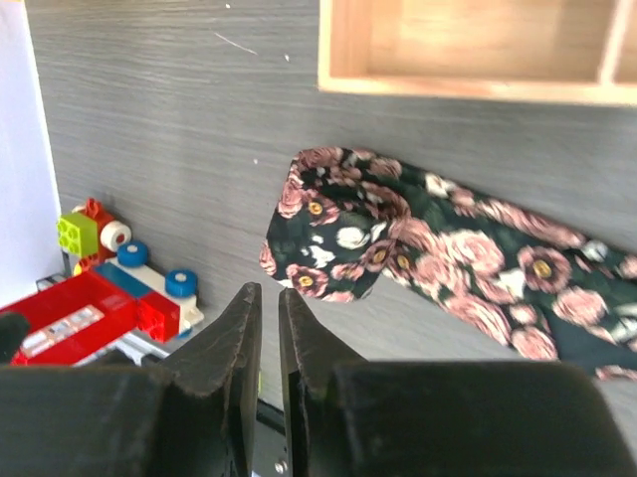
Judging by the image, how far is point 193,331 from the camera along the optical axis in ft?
1.312

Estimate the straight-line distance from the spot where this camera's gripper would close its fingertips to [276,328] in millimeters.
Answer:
208

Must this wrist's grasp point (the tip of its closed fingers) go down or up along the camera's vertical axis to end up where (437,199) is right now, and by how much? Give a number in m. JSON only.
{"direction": "up", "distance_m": 0.042}

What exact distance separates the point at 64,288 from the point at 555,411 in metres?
0.396

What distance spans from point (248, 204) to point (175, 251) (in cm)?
10.4

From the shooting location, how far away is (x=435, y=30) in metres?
0.223

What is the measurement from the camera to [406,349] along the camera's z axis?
0.966ft

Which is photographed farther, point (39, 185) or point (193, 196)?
point (39, 185)

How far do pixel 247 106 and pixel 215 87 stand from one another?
0.101ft

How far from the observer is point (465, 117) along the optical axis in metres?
0.232

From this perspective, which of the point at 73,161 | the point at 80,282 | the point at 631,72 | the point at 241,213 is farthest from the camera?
the point at 73,161

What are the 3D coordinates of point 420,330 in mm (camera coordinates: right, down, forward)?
(65, 60, 285)

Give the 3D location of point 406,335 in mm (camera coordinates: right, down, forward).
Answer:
(57, 64, 291)

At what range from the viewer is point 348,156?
0.874 ft

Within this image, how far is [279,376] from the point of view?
365 mm

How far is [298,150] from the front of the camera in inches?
11.25

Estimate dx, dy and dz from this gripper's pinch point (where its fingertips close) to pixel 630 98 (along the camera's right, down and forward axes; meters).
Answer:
(0.124, -0.068, 0.010)

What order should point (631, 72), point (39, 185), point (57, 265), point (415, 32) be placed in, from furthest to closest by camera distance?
point (57, 265)
point (39, 185)
point (415, 32)
point (631, 72)

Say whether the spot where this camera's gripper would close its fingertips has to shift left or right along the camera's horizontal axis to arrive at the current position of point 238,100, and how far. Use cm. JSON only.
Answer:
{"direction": "left", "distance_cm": 3.9}

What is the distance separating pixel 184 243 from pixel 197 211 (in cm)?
3.9

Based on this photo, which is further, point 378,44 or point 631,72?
point 378,44

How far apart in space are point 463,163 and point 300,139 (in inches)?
4.03

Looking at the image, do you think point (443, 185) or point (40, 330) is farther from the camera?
point (40, 330)

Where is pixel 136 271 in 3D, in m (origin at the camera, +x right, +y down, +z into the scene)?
(-0.168, 0.031, 0.383)

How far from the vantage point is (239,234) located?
335mm

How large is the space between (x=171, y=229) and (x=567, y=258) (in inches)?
11.59

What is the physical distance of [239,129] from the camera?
0.303 metres
